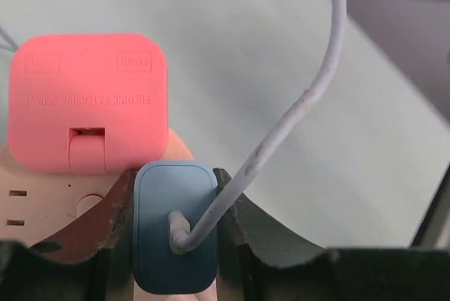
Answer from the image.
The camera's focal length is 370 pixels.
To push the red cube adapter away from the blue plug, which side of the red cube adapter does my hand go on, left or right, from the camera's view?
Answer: right
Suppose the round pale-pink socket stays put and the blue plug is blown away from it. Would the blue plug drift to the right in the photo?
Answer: yes
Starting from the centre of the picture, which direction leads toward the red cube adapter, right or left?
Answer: left
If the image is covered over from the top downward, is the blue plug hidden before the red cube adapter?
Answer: no
